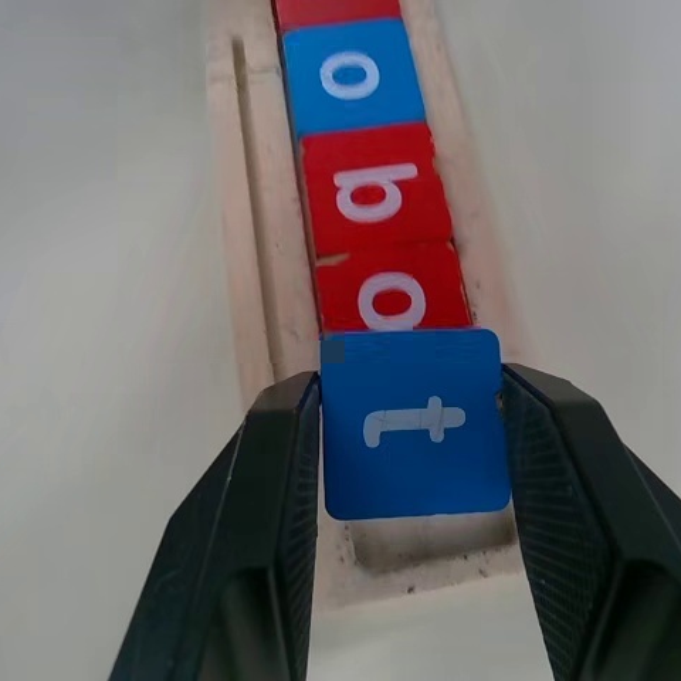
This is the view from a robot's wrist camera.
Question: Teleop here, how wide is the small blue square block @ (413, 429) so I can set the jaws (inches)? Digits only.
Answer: 1.2

